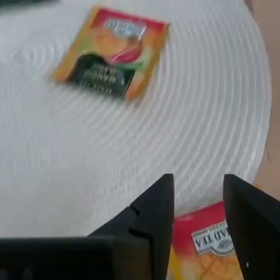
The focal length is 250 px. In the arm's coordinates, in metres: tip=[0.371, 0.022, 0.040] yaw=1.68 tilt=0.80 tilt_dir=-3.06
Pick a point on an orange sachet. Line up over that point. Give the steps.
Orange sachet: at (206, 245)
Spot straight below the gripper: (193, 204)
Gap right in the image ~ 0.007 m
Gap up in the image ~ -0.023 m
Image right, in the arm's axes = (cos(yaw), sin(yaw)) = (cos(1.68), sin(1.68)) = (-0.109, 0.994)
Image up, in the arm's axes = (-sin(yaw), cos(yaw)) = (-0.994, -0.109)
Move = gap right * image right + gap up * image up = 0.007 * (-0.109, 0.994) + (-0.023) * (-0.994, -0.109) = (0.022, 0.009) m
Target = tip + move = (0.371, 0.022) + (0.022, 0.009) = (0.393, 0.031) m
Length of the move = sqrt(0.022**2 + 0.009**2) = 0.024 m
Lined up before the move (within 0.02 m)? 0.024 >= 0.02, so no
